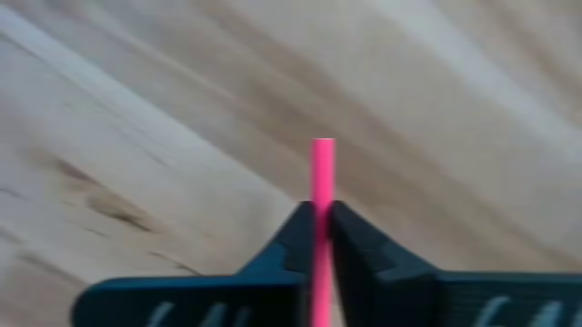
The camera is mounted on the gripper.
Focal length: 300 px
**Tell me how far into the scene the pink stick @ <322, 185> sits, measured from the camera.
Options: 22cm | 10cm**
10cm

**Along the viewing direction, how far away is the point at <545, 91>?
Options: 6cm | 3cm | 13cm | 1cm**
13cm

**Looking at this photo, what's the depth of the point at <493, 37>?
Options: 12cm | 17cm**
12cm

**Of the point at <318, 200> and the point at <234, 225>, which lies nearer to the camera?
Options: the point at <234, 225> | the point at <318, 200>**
the point at <318, 200>

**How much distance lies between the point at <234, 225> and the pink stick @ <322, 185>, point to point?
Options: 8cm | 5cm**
5cm

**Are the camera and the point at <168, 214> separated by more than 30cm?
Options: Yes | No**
No

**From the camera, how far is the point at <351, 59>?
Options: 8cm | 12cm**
12cm

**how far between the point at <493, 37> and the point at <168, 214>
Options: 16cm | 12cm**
16cm

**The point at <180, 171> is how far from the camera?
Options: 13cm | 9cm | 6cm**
13cm

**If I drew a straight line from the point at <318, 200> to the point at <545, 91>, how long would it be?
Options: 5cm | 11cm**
11cm

